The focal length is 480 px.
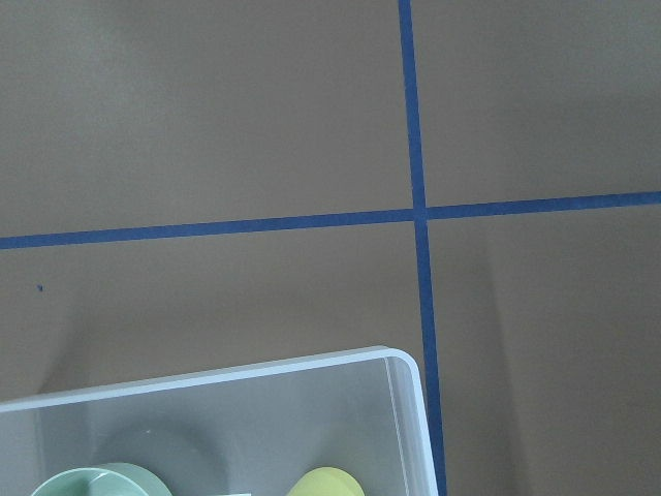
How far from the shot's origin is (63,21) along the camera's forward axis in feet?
1.357

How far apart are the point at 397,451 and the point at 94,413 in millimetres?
241

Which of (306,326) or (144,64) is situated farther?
(144,64)

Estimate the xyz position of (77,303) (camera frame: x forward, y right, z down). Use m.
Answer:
(0.393, -0.207, 0.043)

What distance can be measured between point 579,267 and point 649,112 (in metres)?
0.131

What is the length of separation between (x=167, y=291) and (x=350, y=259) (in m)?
0.150

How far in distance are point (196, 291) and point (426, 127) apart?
0.225 metres

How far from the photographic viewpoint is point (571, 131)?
37.0 centimetres

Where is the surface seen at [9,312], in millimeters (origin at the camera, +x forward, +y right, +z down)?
(398, -267, 51)

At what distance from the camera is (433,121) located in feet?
1.247

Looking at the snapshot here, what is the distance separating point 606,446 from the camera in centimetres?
35.1

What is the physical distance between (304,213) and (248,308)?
0.088 meters

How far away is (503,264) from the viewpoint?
0.367 m

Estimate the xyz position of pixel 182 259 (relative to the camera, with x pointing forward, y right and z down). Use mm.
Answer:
(389, -120, 7)

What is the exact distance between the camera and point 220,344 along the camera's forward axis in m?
0.381

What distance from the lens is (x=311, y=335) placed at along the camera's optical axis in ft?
1.232

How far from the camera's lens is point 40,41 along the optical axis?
41.4 centimetres

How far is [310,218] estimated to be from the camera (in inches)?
15.07

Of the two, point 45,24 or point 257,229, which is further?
point 45,24

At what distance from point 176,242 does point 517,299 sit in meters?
0.272
